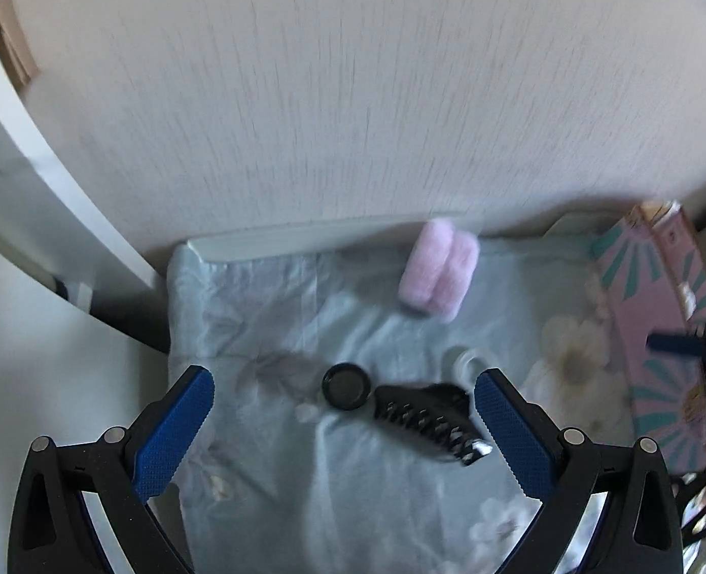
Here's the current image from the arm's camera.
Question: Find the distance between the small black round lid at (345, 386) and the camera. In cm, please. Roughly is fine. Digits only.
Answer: 23

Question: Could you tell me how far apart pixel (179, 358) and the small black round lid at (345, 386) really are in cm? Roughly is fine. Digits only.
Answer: 14

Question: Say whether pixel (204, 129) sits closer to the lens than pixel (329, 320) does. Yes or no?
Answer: yes

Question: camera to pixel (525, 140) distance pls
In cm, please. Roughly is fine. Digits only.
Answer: 19

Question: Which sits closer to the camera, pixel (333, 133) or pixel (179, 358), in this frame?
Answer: pixel (333, 133)

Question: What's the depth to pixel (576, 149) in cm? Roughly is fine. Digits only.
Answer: 19

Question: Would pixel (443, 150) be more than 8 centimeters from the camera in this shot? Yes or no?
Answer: yes

